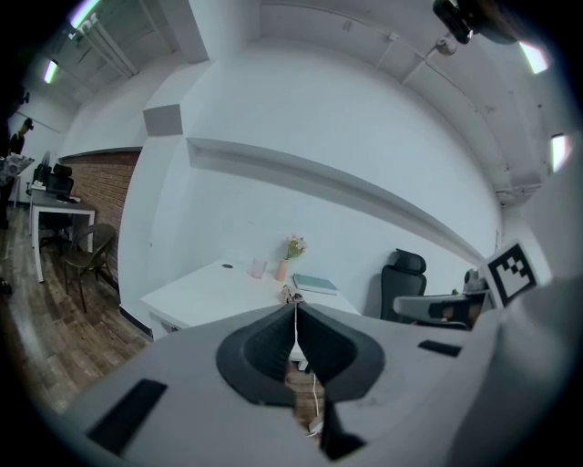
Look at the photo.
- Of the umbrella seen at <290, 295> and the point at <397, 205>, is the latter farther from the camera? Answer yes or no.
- yes
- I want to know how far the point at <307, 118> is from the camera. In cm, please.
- About 73.3cm from the camera.
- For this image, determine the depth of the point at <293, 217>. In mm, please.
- The point at <293, 217> sits about 894mm away.
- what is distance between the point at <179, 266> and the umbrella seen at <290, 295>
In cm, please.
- My estimate is 88.7cm.
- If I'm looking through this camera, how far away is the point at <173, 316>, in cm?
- Somewhere near 26.2cm.
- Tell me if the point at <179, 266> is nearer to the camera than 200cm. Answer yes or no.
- yes
